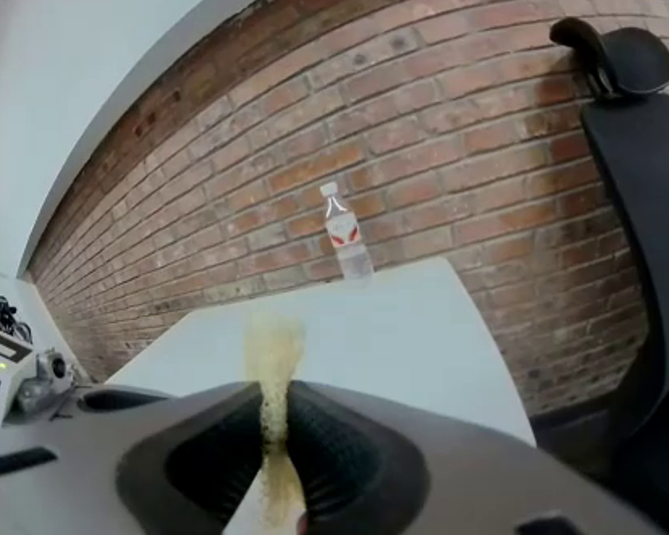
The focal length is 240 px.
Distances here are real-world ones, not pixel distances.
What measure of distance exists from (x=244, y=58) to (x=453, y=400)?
0.713 meters

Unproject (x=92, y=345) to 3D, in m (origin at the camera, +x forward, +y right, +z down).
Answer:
(1.175, -1.682, 0.585)

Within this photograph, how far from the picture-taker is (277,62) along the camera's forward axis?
1.407 ft

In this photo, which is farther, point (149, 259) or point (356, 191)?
point (149, 259)

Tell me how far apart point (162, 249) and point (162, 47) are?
0.598 m

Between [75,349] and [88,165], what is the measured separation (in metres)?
1.954

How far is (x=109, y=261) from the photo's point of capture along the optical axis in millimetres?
777

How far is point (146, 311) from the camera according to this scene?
83.2 centimetres

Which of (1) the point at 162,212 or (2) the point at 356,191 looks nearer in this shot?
(2) the point at 356,191

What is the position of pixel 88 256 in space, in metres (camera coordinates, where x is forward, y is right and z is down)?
(0.809, -1.172, -0.052)

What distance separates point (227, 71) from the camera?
0.445m

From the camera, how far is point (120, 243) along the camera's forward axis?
72.0 centimetres

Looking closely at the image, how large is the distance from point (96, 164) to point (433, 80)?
110.2 centimetres

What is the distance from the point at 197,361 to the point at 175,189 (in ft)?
1.600

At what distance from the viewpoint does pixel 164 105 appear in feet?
1.622

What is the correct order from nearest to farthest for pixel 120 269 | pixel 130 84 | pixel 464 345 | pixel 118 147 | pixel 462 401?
pixel 462 401 → pixel 464 345 → pixel 130 84 → pixel 118 147 → pixel 120 269

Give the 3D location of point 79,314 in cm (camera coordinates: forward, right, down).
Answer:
(106.6, -165.4, 33.3)

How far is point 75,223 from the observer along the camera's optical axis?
751mm

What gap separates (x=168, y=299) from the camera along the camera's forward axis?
0.769 m

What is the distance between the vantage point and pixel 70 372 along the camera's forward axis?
0.406ft

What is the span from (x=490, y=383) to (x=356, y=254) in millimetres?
323

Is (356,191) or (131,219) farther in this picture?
(131,219)

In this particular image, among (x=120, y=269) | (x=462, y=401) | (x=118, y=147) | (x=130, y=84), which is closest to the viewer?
(x=462, y=401)
